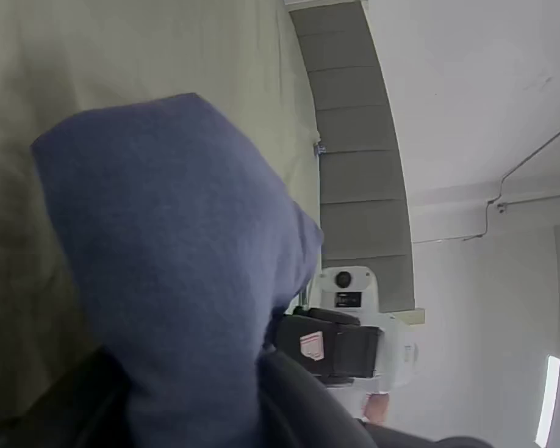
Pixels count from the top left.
Operator: what depth is the spot at (351, 236) at
No need to be exact. Say it as you would aloud.
Robot: Three feet
Operator: Please tell me the depth of the spot at (318, 80) as seen from the camera. No need to be exact. Say it as you would aloud.
Robot: Four feet
Operator: how far away is the spot at (412, 89) from the camera in this shot
No need to be exact. Say it as you would aloud.
Robot: Seven feet
Operator: how far away is the spot at (448, 291) from the camera in this shot
No need to be exact. Say it as you would aloud.
Robot: Twelve feet
Operator: the spot at (448, 409) vs the spot at (268, 133), which is further away
Robot: The spot at (448, 409)
